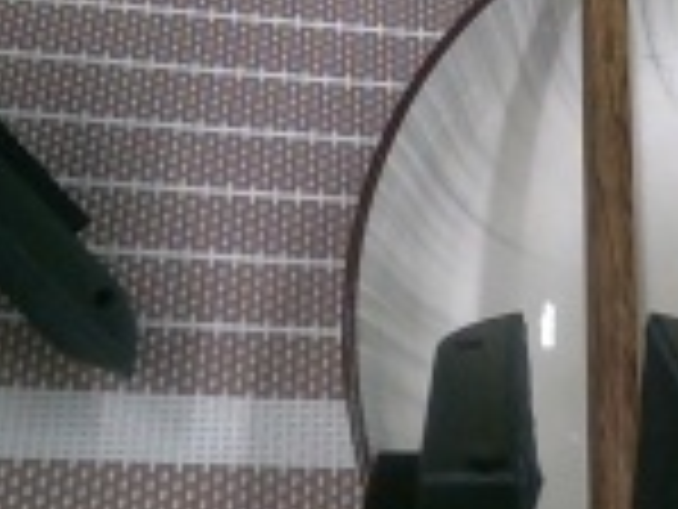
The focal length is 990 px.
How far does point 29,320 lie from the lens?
15.5 centimetres

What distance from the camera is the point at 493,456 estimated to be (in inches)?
2.84

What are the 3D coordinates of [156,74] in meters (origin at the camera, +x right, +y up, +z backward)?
(-0.031, 0.032, -0.188)

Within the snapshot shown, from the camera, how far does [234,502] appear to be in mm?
152

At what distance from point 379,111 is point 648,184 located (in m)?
0.051

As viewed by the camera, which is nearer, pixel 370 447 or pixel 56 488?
pixel 370 447

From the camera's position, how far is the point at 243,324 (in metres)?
0.165

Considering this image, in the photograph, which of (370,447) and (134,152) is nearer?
(370,447)

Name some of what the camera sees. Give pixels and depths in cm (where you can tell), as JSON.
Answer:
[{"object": "brown chopstick", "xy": [612, 106]}, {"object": "white plate", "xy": [470, 174], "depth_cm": 15.9}]

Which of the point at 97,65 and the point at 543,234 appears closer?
the point at 543,234

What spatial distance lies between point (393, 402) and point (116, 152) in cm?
7.5

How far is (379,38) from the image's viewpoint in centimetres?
19.4

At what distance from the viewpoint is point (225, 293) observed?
0.551 ft

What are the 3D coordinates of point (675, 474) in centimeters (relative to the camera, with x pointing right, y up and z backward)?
(2.8, -1.8, -7.7)

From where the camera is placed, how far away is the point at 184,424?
157mm

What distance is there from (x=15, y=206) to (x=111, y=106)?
5.3cm

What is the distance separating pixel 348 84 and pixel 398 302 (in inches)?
2.42

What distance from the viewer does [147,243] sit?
0.172m
